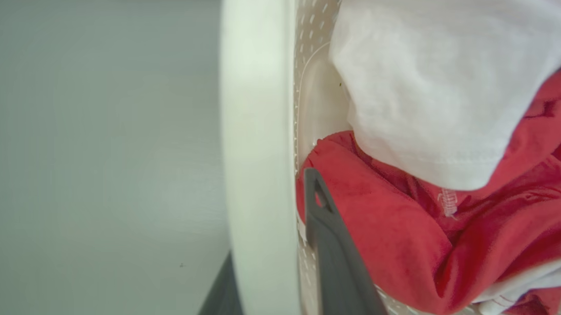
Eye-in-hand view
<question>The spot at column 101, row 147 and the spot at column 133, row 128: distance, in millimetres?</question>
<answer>35</answer>
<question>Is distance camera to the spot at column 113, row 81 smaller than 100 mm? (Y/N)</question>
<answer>N</answer>
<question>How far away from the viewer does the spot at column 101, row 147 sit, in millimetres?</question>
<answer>247</answer>
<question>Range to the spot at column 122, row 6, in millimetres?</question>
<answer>260</answer>
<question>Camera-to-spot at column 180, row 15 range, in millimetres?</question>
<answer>259</answer>
